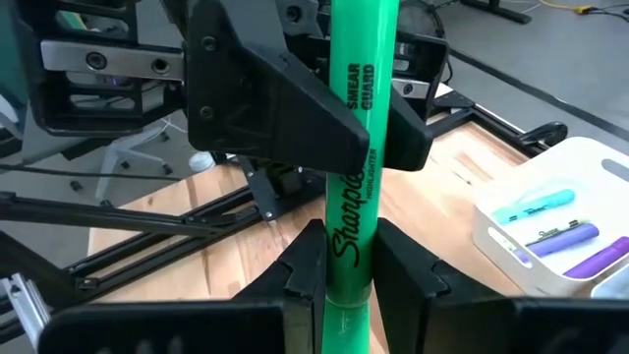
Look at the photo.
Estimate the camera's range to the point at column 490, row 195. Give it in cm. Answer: 40.1 centimetres
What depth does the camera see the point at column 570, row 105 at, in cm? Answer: 177.0 centimetres
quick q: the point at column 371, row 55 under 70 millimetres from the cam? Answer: no
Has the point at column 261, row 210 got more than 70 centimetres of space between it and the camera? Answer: no
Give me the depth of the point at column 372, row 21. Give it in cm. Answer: 7.8 centimetres
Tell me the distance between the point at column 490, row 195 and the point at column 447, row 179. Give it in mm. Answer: 116 millimetres
